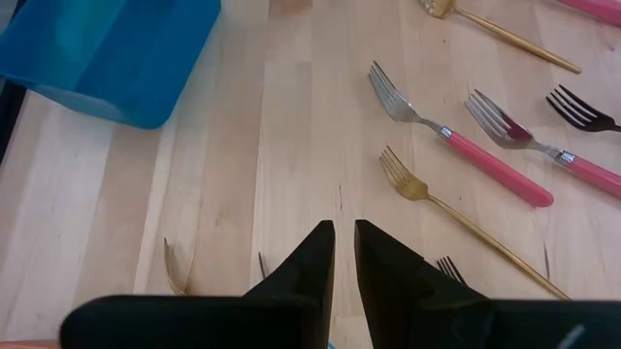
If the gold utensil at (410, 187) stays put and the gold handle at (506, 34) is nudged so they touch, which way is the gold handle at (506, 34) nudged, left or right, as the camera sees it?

left

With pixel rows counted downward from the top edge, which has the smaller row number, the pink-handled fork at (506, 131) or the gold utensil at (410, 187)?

the pink-handled fork

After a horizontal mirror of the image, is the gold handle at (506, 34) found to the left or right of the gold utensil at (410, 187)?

left

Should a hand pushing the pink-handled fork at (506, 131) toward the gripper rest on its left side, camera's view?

no

